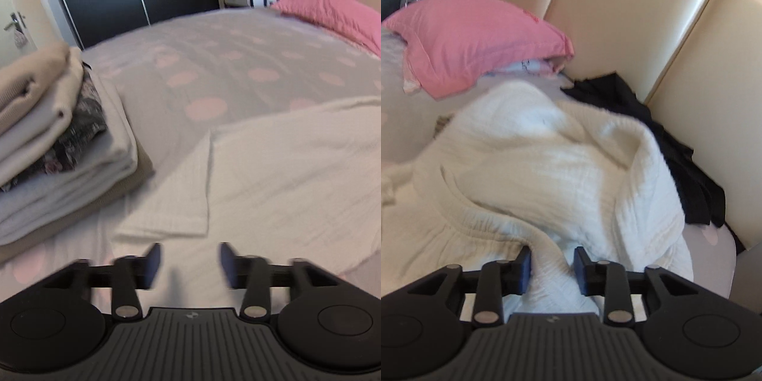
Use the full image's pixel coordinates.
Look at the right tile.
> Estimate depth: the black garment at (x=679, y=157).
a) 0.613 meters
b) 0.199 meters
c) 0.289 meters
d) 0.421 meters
d
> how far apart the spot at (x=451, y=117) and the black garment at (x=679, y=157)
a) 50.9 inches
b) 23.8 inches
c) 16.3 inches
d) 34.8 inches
c
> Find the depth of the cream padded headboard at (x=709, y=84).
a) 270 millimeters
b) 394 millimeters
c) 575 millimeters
b
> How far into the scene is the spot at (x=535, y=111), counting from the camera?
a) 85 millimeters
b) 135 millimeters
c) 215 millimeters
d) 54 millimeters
c
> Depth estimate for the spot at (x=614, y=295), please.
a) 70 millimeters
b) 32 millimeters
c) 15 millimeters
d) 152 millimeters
a
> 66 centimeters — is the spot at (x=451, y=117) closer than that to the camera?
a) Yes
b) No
a
